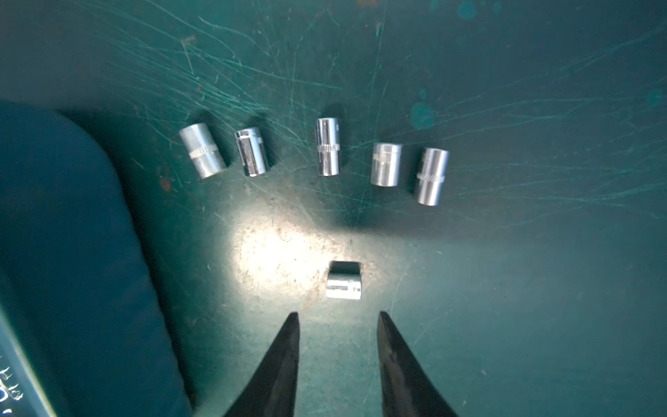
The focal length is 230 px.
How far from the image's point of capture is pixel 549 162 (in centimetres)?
11.9

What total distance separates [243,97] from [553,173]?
0.16 metres

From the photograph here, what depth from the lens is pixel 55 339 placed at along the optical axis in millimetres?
82

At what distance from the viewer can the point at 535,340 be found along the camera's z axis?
5.68 inches

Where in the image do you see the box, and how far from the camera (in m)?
(72, 235), 0.092 m

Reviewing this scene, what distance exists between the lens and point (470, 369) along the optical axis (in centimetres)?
15.1

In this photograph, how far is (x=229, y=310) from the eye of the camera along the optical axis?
0.14 metres

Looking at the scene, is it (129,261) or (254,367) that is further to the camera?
(254,367)

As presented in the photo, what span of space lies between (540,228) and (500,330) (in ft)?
0.21

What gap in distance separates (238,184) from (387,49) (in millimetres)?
97

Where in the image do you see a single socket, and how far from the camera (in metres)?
(343, 280), 0.128 metres

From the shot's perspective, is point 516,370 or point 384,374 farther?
point 516,370

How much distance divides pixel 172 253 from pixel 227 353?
0.07m

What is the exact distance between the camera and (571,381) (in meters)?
0.15

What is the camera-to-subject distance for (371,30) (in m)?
0.11

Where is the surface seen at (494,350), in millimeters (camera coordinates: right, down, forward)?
(102, 87, 147)

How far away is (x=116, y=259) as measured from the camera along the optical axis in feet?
0.36

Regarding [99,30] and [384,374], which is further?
[99,30]

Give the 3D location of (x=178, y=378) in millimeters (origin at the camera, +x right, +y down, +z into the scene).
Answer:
(-96, 102, 145)
